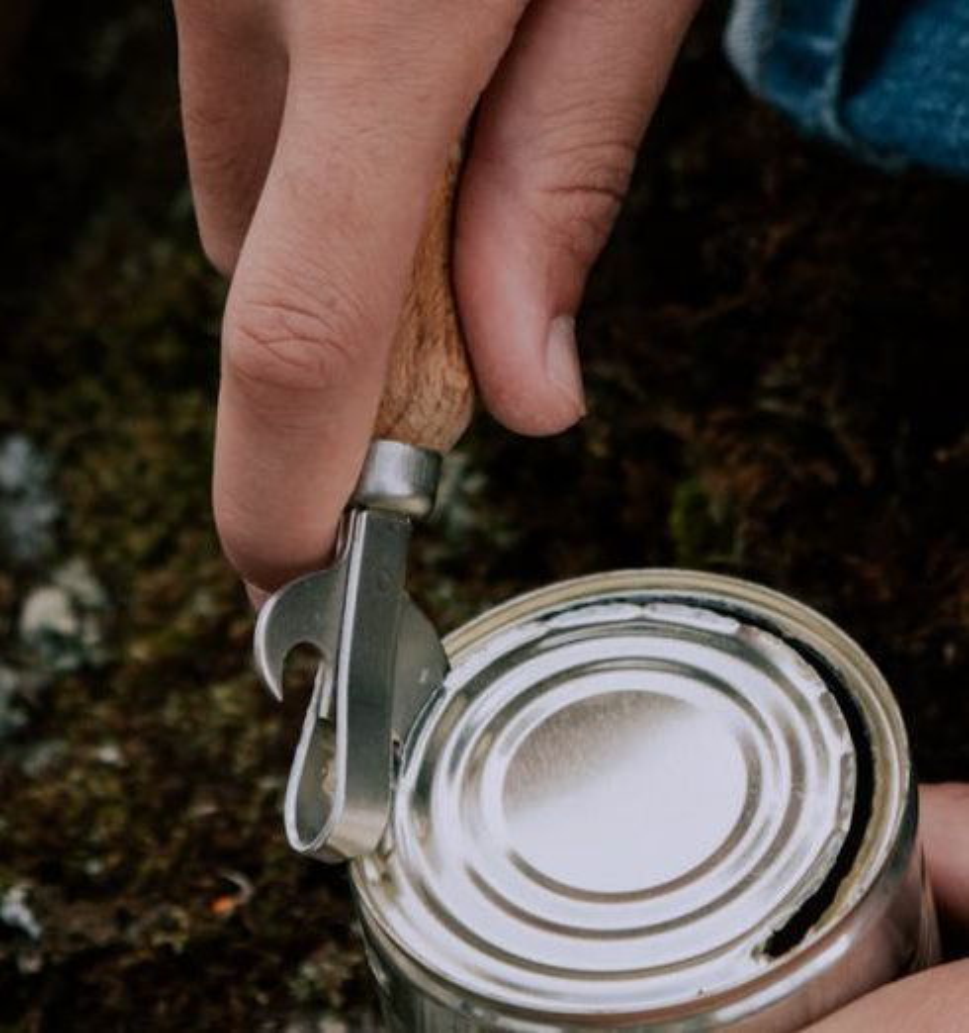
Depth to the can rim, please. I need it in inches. ~14.9 inches
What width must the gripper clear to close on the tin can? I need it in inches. ~3.1 inches
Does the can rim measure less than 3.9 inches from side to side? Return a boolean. True
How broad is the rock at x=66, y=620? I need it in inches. ~0.9 inches
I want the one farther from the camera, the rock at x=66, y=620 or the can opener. The rock
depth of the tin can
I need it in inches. ~15.5 inches
